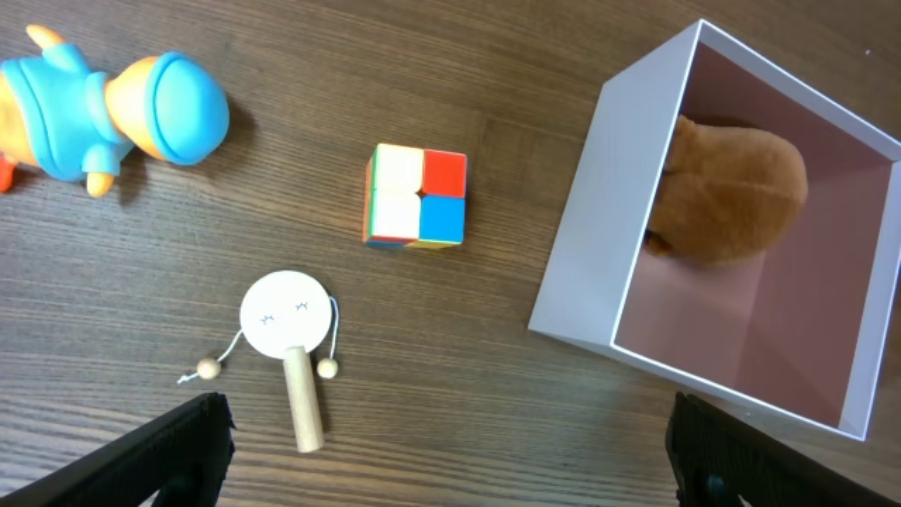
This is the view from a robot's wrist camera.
(1) Sweeping a vertical line from the image's left edge toward its right, would it reach the wooden rattle drum before the plush toy? Answer in JSON.
Solution: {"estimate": "yes"}
(2) To drag a cursor across this photo from the coloured cube at pixel x=417, y=196 to the plush toy, which way would you move the mouse, right or left? Answer in JSON.
Solution: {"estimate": "right"}
(3) Relative to the wooden rattle drum, which way, left or right in the camera view, is the gripper's sideways misalignment? Answer in JSON.
Solution: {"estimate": "right"}
(4) The container at pixel x=603, y=211 would end up on which side, left or right, if the picture were turned through 180°? Answer in JSON.
Solution: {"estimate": "left"}
(5) To put the container at pixel x=603, y=211 dead centre, is aiming the camera a bit more to the right the correct fix? Answer in JSON.
Solution: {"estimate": "yes"}
(6) Suppose you tipped the photo onto its side so its top edge faced right. Which of the coloured cube at pixel x=417, y=196 or the wooden rattle drum would sit nearer the left edge? Answer in JSON.
Solution: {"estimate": "the wooden rattle drum"}
